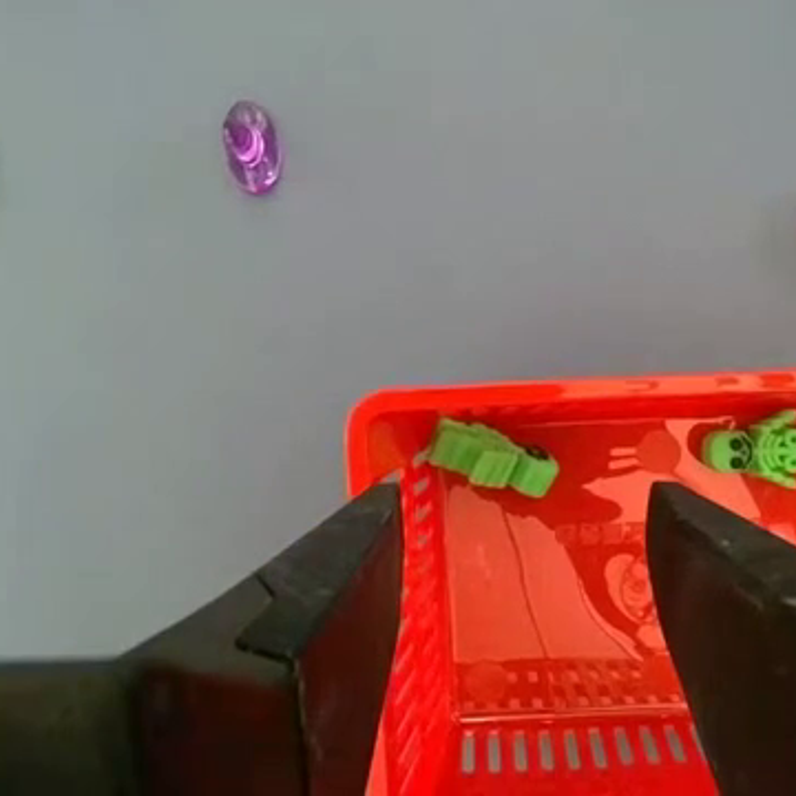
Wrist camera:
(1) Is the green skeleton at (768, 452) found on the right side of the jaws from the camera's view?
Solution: yes
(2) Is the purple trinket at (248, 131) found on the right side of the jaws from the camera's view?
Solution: no
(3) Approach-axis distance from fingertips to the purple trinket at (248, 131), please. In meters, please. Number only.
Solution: 0.109
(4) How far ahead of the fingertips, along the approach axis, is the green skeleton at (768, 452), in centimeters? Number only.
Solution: 7.5
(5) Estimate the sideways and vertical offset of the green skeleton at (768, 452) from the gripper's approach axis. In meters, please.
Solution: right: 0.069, then down: 0.024
